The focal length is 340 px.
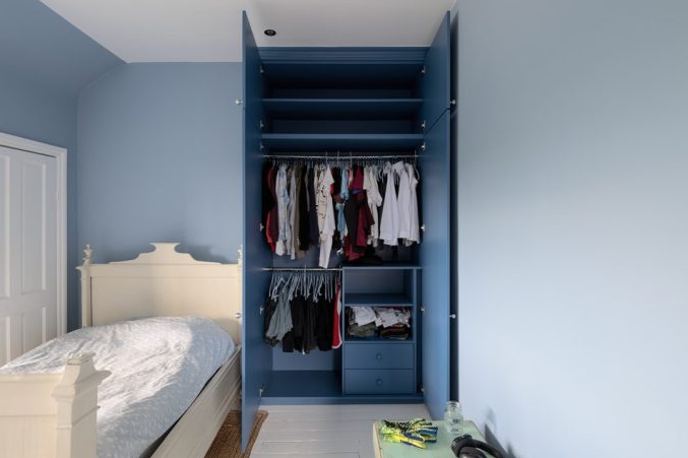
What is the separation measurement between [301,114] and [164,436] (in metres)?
2.24

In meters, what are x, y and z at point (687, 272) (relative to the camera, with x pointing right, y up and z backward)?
(0.65, -0.08, -0.65)

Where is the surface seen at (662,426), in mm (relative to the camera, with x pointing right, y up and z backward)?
(646, -401, -704)

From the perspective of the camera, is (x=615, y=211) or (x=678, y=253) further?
(x=615, y=211)

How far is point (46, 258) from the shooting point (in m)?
2.49

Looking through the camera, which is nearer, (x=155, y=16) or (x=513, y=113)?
(x=513, y=113)

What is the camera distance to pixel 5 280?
87.3 inches

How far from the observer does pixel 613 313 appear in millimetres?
826

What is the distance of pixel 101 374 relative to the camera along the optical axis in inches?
41.7

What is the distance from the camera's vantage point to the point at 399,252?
9.50 feet

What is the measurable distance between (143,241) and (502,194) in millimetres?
2620

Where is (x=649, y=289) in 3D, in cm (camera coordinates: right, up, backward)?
(64, -13, -73)

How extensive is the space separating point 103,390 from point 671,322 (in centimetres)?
202

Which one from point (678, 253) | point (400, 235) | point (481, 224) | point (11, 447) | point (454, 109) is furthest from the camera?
point (400, 235)

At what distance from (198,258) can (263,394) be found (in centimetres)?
115

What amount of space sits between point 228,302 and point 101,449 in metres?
1.47

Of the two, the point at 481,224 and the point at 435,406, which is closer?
the point at 481,224

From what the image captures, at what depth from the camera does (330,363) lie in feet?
9.47

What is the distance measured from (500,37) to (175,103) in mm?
2401

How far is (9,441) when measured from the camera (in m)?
0.99

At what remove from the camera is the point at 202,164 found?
2.74 m

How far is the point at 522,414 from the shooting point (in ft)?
4.06

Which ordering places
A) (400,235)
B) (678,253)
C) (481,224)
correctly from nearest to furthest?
(678,253) → (481,224) → (400,235)
